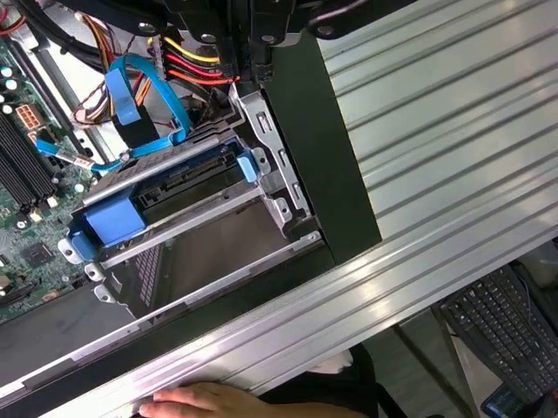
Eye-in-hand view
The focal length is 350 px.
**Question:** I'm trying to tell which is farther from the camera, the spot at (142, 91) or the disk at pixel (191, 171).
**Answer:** The spot at (142, 91) is further.

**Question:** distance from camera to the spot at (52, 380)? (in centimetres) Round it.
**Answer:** About 21 centimeters from the camera.

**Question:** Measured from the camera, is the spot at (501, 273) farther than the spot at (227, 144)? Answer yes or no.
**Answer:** yes

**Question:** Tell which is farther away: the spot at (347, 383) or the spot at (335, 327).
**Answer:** It's the spot at (347, 383).

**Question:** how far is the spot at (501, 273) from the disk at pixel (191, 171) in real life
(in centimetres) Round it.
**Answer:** approx 64 centimeters

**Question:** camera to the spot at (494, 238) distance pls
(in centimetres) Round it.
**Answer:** It's 49 centimeters away.

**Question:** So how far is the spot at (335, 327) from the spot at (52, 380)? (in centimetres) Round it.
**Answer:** The distance is about 35 centimeters.

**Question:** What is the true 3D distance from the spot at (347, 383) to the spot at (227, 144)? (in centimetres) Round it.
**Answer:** ~81 centimeters

